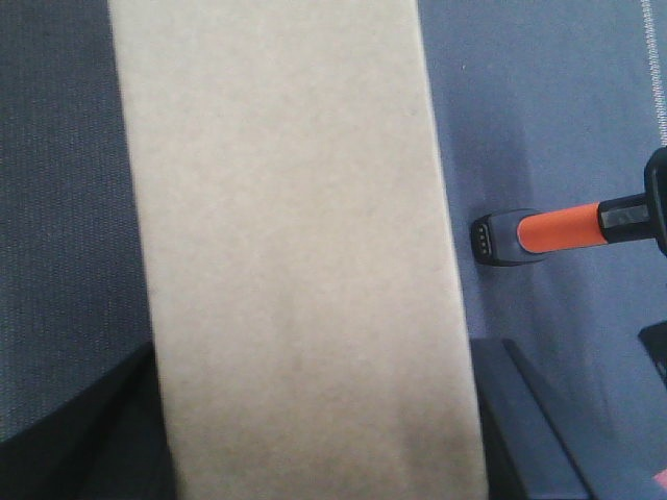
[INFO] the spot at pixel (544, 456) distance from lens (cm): 6.5
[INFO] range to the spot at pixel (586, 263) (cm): 43.4
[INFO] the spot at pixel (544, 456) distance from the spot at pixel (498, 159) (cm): 35.7
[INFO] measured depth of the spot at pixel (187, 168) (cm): 7.9
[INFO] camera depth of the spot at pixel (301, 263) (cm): 7.8
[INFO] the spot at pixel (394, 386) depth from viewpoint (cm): 7.6
